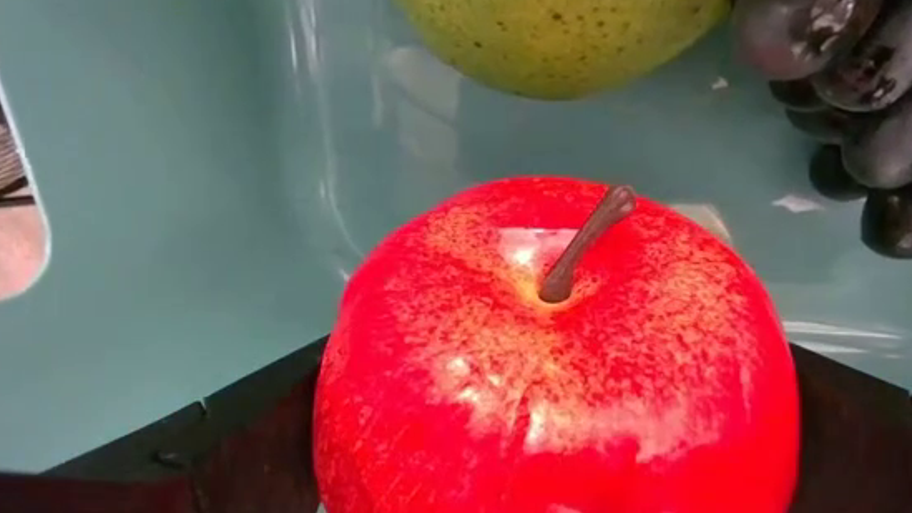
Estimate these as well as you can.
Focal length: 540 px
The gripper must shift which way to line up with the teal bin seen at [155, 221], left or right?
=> left
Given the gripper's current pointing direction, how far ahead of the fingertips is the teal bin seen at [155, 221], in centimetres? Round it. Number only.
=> 3
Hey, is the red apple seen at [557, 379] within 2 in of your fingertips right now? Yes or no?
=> Yes
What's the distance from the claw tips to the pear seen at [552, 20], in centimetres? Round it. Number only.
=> 6
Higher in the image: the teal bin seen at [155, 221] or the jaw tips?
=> The teal bin seen at [155, 221]
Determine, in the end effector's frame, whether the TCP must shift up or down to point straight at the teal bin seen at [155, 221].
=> up
